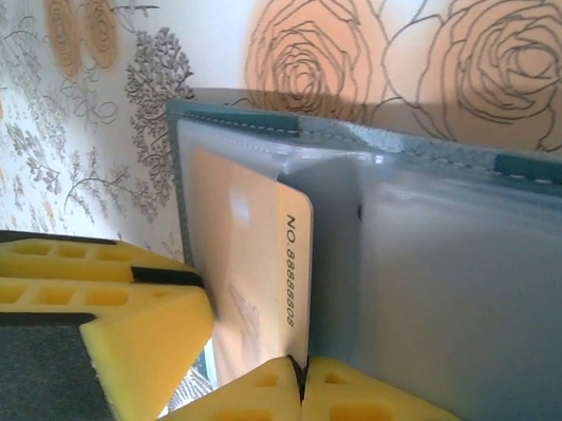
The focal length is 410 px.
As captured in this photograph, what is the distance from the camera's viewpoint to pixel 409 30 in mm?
69

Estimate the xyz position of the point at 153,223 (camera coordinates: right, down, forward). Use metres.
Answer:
(-0.050, 0.005, 0.164)

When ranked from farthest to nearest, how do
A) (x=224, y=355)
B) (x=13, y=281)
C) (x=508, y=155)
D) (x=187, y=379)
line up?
(x=187, y=379) → (x=224, y=355) → (x=13, y=281) → (x=508, y=155)

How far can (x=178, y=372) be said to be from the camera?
0.111m

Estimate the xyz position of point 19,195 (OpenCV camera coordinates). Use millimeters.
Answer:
(-215, -12, 344)

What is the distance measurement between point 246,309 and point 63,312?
0.042m

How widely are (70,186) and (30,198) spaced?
110mm

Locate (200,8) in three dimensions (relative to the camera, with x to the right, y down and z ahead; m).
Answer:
(-0.021, -0.053, 0.110)

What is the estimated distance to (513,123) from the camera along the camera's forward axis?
0.200 ft

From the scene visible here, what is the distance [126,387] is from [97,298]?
2.5 centimetres

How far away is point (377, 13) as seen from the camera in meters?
0.073

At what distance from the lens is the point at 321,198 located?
7.9cm

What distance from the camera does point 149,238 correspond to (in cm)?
17.1

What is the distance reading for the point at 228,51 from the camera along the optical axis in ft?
0.345

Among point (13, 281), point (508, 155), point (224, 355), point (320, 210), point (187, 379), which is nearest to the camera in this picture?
point (508, 155)

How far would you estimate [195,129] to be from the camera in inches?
4.33

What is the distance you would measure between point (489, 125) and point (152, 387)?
0.096m

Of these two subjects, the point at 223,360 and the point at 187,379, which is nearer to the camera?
the point at 223,360

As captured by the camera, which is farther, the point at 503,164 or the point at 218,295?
the point at 218,295

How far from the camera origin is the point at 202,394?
17.1 cm

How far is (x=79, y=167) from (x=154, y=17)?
0.372ft

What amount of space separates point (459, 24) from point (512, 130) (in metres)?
0.018

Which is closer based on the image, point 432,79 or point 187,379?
point 432,79
